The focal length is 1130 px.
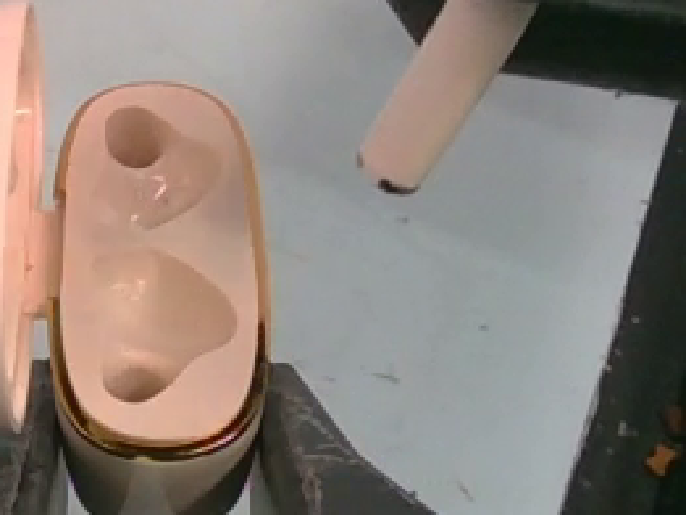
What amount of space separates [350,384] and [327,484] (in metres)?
0.23

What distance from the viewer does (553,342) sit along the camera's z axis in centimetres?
35.2

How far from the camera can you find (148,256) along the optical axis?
120 mm

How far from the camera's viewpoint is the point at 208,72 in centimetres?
39.5

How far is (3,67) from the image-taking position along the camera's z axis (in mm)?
112

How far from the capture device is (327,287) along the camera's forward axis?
1.148ft

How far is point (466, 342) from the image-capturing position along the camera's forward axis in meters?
0.35

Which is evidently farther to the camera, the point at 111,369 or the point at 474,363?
the point at 474,363

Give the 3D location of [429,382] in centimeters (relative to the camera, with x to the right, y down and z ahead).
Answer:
(2.4, 3.6, 33.6)

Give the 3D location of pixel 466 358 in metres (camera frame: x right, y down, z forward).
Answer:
(0.035, 0.030, 0.344)

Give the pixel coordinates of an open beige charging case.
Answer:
(151,287)

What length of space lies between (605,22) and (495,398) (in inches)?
9.87

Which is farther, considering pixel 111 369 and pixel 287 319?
pixel 287 319

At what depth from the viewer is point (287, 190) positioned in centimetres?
37.0

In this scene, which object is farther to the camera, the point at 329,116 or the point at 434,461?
the point at 329,116

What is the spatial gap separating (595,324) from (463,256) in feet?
0.15

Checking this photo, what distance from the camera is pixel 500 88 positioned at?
414 millimetres

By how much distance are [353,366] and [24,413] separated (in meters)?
0.22
